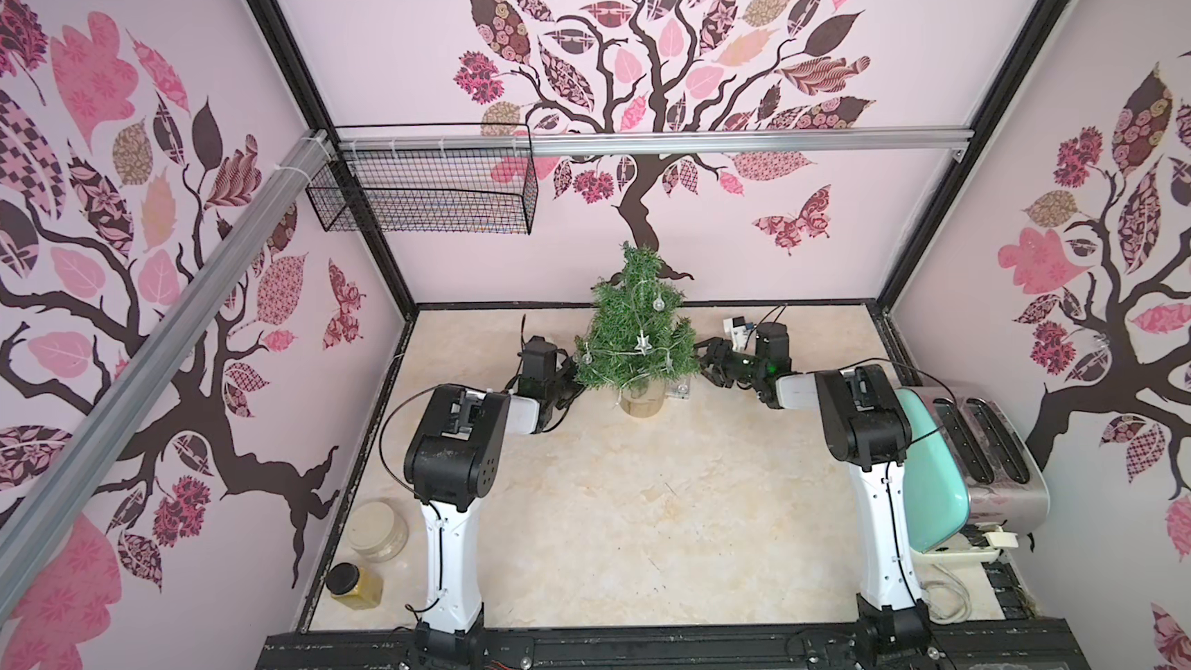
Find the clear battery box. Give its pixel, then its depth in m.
(680, 394), 1.059 m
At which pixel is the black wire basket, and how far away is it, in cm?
(456, 190), 81.7 cm
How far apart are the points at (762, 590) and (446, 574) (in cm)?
50.5
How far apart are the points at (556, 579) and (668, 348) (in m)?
0.43
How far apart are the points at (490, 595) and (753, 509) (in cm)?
47.7
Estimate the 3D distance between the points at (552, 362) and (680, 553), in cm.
39.6
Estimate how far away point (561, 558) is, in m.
0.85
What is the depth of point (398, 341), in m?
1.24
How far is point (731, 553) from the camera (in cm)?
86.0
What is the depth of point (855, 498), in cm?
68.5
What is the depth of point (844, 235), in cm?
117.5
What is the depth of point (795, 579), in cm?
83.7
